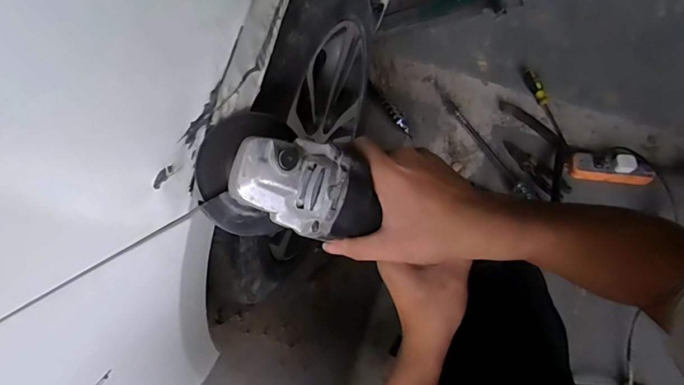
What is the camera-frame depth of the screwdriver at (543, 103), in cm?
120.8
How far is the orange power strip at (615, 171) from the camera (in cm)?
103.3
